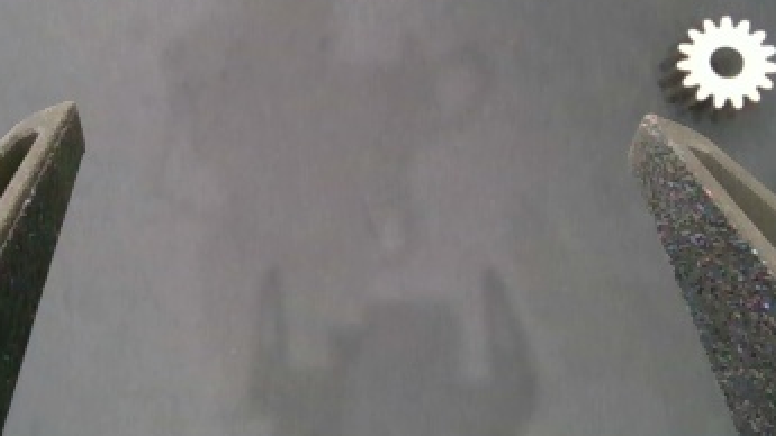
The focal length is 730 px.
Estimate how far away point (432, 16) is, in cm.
37.2
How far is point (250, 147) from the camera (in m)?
0.372
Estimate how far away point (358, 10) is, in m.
0.377
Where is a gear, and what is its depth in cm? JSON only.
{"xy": [725, 41], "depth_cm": 32.5}
